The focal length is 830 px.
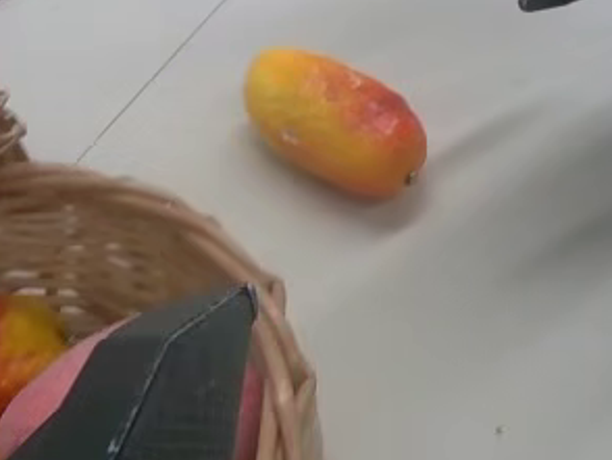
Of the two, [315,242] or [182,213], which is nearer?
[182,213]

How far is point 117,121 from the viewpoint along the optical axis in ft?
1.47

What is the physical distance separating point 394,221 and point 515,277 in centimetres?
6.2

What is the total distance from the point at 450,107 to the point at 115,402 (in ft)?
1.23

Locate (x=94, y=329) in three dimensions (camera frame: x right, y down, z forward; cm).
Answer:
(-7.0, 3.4, 29.0)

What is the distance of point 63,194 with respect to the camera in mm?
277

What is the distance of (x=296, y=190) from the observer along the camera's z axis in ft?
1.28

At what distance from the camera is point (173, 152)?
42.0cm

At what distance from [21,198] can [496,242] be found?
189 millimetres

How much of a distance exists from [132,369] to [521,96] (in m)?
0.39

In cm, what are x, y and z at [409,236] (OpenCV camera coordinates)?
(4.6, 0.3, 36.1)

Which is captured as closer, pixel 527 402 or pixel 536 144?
pixel 527 402

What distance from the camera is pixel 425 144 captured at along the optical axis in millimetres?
376

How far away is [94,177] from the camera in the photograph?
270 mm

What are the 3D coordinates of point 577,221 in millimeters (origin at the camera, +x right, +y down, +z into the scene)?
(122, -4, 357)

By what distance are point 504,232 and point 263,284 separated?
0.16m

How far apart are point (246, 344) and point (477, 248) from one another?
26.3 cm

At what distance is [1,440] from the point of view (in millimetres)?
224

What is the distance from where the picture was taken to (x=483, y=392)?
0.974 ft

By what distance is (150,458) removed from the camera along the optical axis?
0.07 meters
